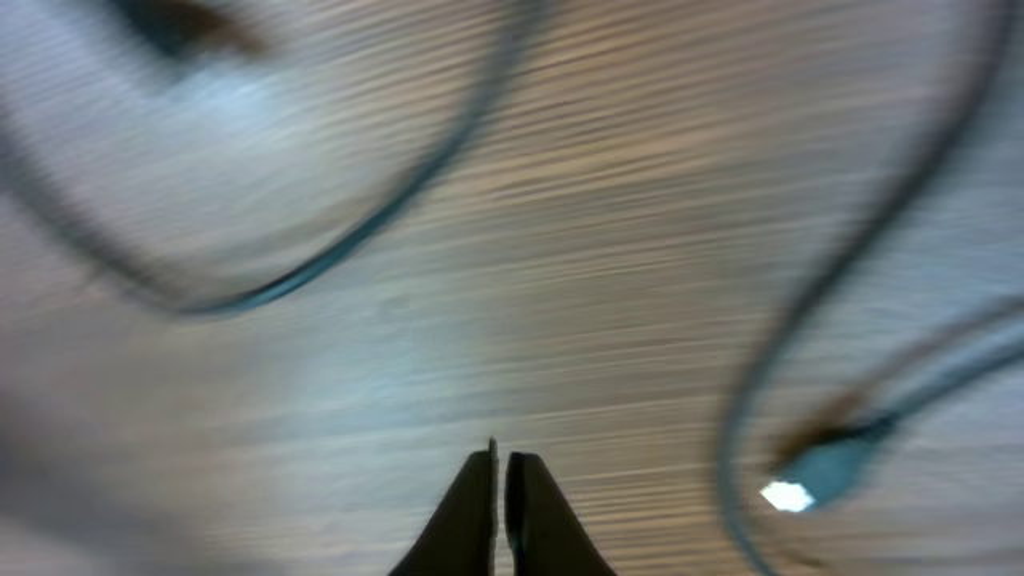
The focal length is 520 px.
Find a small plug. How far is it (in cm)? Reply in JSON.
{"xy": [820, 474], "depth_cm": 19.3}
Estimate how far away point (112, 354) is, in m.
0.20
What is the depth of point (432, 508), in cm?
22.9
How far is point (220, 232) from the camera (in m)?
0.17
